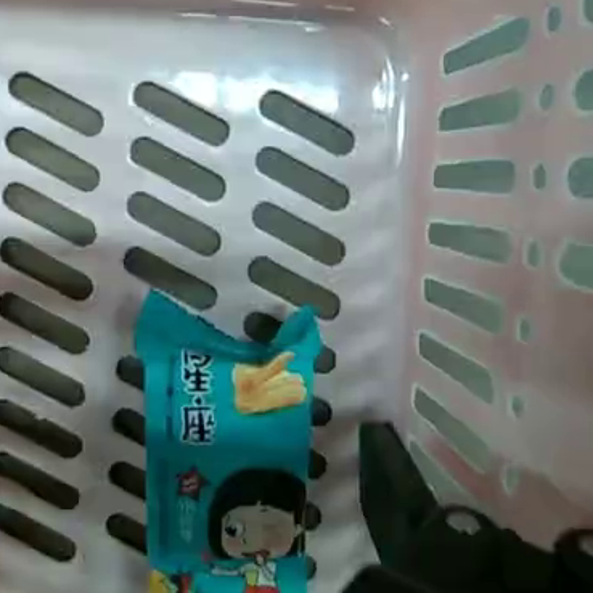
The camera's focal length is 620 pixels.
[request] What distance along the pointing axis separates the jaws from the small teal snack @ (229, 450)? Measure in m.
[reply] 0.014 m
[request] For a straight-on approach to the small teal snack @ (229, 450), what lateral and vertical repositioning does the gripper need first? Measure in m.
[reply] right 0.012 m, then down 0.013 m
